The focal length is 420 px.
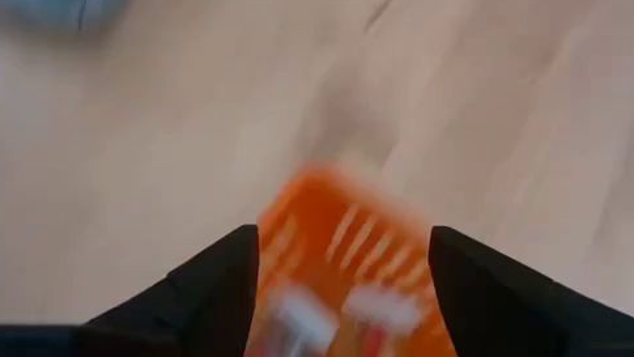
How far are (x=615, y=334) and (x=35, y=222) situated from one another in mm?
202

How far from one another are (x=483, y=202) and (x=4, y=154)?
0.23 meters

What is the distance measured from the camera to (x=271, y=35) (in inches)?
8.69

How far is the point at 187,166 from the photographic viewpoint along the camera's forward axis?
195mm

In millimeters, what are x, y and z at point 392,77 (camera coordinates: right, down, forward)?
(40, -53, 225)

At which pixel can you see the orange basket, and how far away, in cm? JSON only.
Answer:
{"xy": [344, 284], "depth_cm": 18.7}

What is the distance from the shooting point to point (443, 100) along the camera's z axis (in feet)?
0.74

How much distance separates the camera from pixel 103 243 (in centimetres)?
18.0

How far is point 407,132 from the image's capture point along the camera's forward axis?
21.7 centimetres

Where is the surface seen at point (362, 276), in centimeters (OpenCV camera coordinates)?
(2.0, 4.3, 19.0)

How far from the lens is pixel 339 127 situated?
213 millimetres

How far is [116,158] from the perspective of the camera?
0.19 m

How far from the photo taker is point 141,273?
0.589 feet

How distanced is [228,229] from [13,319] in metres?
0.09

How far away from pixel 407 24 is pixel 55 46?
18.3 centimetres

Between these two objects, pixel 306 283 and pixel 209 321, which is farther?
pixel 306 283

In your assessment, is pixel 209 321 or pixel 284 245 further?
pixel 284 245

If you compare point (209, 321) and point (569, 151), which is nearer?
point (209, 321)
